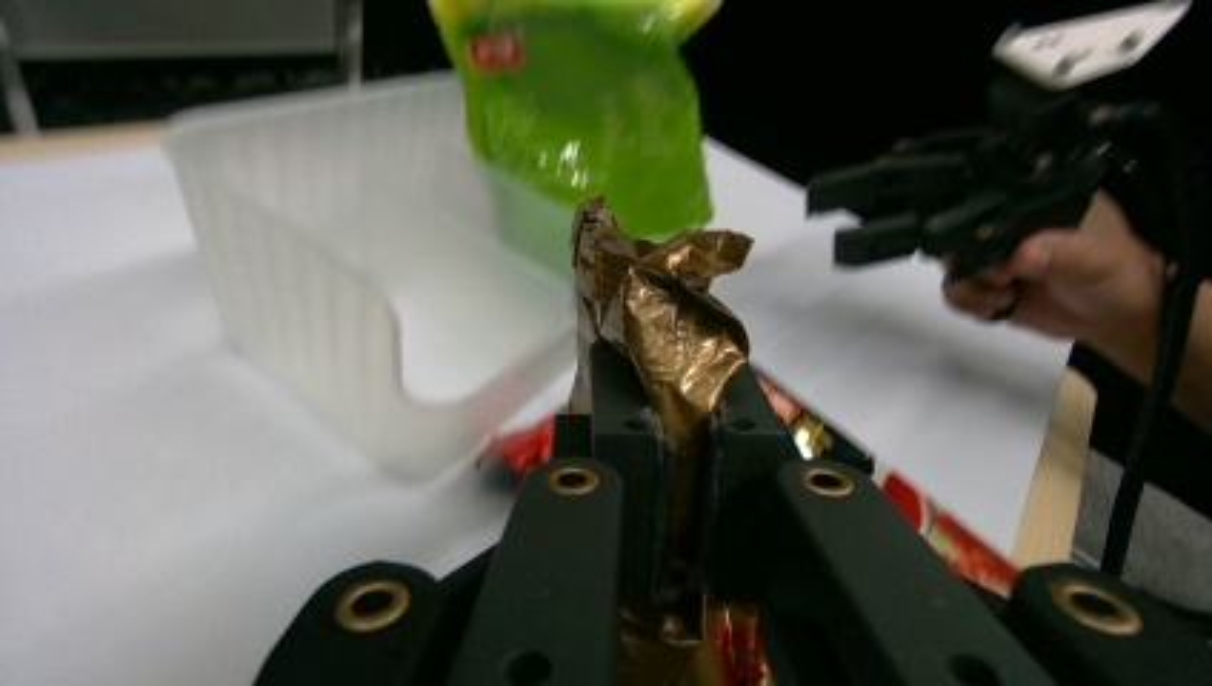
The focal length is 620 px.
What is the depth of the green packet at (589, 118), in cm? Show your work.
Real size: about 12.2 cm
Edge pixels: (467, 118), (698, 118)
Size in the image = 698 - 467 = 231 px
Distance = focal length * real size / size in the image = 620 * 12.2 / 231 = 32.7 cm
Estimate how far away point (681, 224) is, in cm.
32.6
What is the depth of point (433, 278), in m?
0.297
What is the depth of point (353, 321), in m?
0.200
